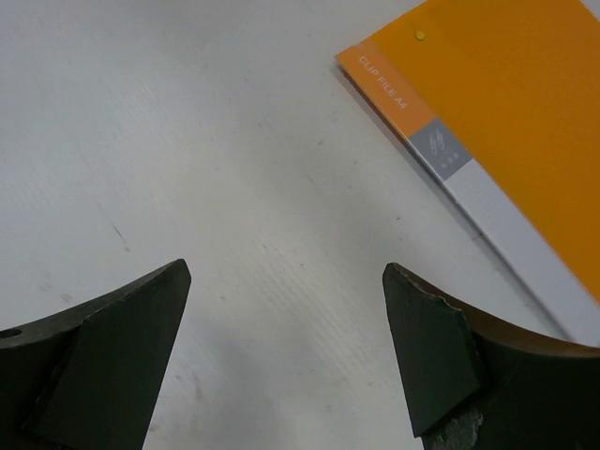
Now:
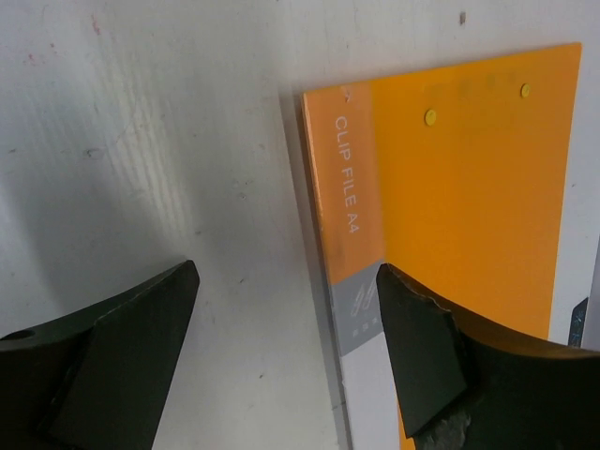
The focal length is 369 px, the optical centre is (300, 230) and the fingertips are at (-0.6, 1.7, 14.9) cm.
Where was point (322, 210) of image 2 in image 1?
[376, 103]
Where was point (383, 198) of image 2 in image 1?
[414, 84]
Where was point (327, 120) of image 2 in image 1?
[355, 61]
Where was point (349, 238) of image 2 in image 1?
[403, 112]
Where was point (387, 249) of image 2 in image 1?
[436, 110]
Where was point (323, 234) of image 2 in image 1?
[385, 117]
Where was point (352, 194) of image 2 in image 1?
[390, 89]
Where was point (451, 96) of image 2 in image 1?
[426, 19]
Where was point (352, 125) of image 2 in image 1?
[370, 58]
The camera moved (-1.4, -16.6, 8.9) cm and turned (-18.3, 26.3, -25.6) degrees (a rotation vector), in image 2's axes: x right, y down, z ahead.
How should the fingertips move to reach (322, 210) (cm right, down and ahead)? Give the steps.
In image 1: (376, 103)
Lens distortion: small
Without the rotation = (376, 103) rotated by (18.3, -26.3, 25.6) degrees = (291, -27)
Disparity in y = -27 - 210 = -237 px
Pixels from centre = -27 - 230 = -257 px
Depth = (focal length · move down - pixels from centre · move ahead) / disparity = (369 · (-16.6) - (-257) · 8.9) / (-237) = (-6125.4 - (-2287.3)) / (-237) = -3838.1 / (-237) = 16.2 cm
Right of the camera = (x - centre x) · depth / focal length = (322 - 300) · 16.2 / 369 = 1.0 cm
Down from the camera = (y - centre y) · depth / focal length = (210 - 230) · 16.2 / 369 = -0.9 cm
From the fingertips = (right, down, depth) - fingertips = (1.0, -0.9, 16.2) - (-0.6, 1.7, 14.9) = (1.6, -2.6, 1.3) cm
Would closing now pinch that exact spot? no
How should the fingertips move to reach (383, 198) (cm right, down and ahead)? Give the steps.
In image 1: (414, 84)
Lens distortion: small
Without the rotation = (414, 84) rotated by (18.3, -26.3, 25.6) degrees = (334, -19)
Disparity in y = -19 - 198 = -217 px
Pixels from centre = -19 - 230 = -249 px
Depth = (focal length · move down - pixels from centre · move ahead) / disparity = (369 · (-16.6) - (-249) · 8.9) / (-217) = (-6125.4 - (-2216.1)) / (-217) = -3909.3 / (-217) = 18.0 cm
Right of the camera = (x - centre x) · depth / focal length = (383 - 300) · 18.0 / 369 = 4.0 cm
Down from the camera = (y - centre y) · depth / focal length = (198 - 230) · 18.0 / 369 = -1.6 cm
From the fingertips = (right, down, depth) - fingertips = (4.0, -1.6, 18.0) - (-0.6, 1.7, 14.9) = (4.6, -3.3, 3.1) cm
Would closing now pinch that exact spot? no
